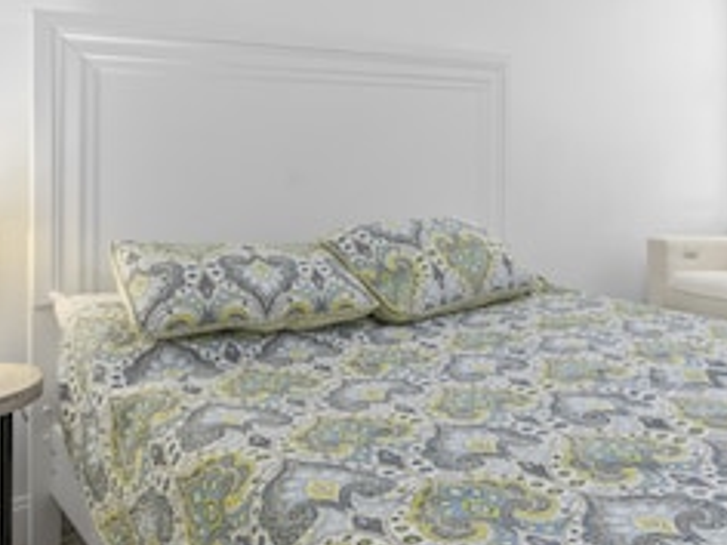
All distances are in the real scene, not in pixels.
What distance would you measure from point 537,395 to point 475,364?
29cm

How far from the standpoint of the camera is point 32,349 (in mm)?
2631

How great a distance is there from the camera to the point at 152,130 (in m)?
2.72

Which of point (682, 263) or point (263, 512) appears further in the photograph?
point (682, 263)

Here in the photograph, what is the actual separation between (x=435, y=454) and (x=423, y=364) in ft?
1.98

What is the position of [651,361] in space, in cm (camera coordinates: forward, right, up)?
(195, 68, -21)

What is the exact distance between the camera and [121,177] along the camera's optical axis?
106 inches

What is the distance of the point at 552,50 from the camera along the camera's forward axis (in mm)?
3636

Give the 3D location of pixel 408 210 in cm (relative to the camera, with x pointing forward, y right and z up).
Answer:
(326, 19, 24)

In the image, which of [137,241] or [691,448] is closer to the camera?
[691,448]

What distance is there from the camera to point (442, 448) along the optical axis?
4.94ft

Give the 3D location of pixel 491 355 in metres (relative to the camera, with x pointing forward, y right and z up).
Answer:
(2.12, 0.33, -0.20)

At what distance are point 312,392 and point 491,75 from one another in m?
1.94

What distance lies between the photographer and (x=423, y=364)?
208 cm

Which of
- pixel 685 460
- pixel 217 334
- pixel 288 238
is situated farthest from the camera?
pixel 288 238

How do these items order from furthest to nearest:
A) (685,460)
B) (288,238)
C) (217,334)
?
(288,238)
(217,334)
(685,460)

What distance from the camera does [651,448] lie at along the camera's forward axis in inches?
56.0

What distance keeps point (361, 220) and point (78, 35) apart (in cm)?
111

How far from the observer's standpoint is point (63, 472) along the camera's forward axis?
2.58 metres

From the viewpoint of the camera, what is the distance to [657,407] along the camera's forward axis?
1.63 metres

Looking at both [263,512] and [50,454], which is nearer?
[263,512]

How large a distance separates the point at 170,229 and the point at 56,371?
0.50 metres

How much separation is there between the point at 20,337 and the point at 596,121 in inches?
97.8
